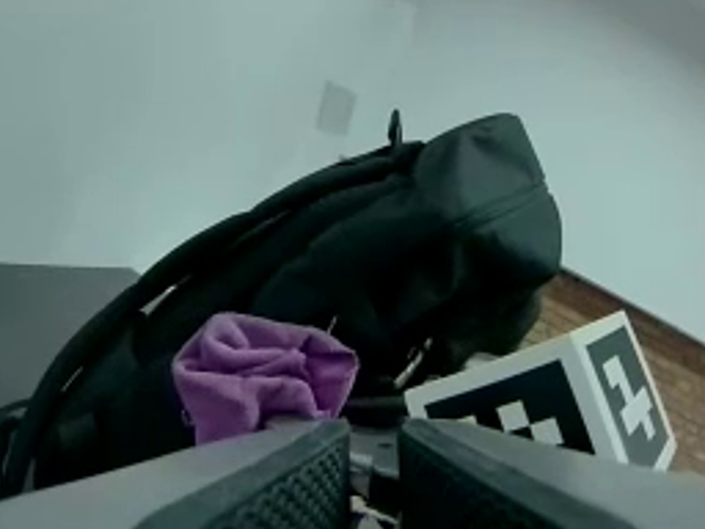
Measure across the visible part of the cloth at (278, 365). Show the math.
Actual span ≈ 10.6 cm
Endpoints: (171, 386), (352, 351)
Span in the image = √((352 − 171)² + (386 − 351)²) = 184 px
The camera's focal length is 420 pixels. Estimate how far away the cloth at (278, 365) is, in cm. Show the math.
Depth = focal length × actual span / span in the image = 420 × 10.6 / 184 = 24.2 cm
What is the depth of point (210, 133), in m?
1.067
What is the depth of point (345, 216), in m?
0.284
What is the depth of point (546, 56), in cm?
187.6
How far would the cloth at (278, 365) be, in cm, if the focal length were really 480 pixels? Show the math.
Depth = focal length × actual span / span in the image = 480 × 10.6 / 184 = 27.7 cm
